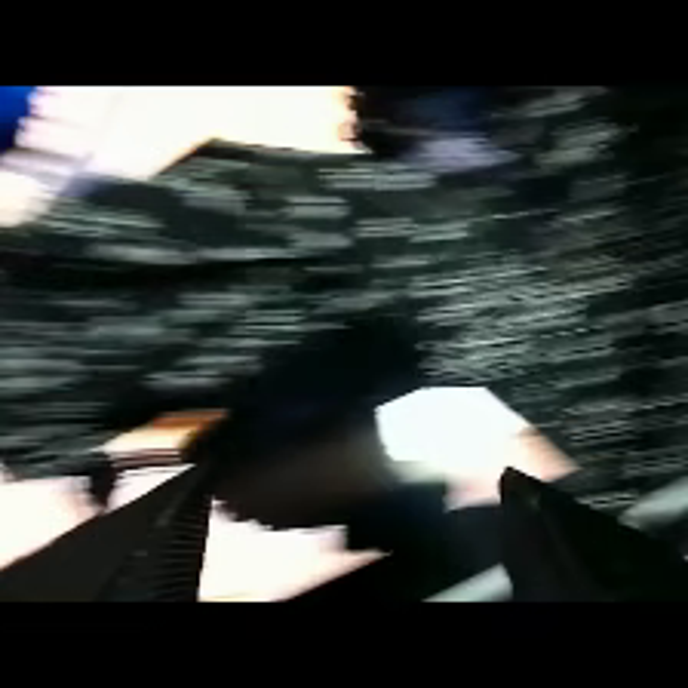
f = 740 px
### Work out whether the point at (376,422) or the point at (130,112) is the more distant one.
point at (376,422)

### closest to cam between the point at (578,330) and the point at (133,241)?
point at (133,241)

### quick q: the point at (578,363) under 10 cm from the cam? Write 1 for yes and 0 for no.
0

### Tell me the distance between the camera and the point at (437,456). (Unit: cm) Just the number.
34

### Could you estimate how far the point at (523,231) is from the camera (cm)? Just the number.
33

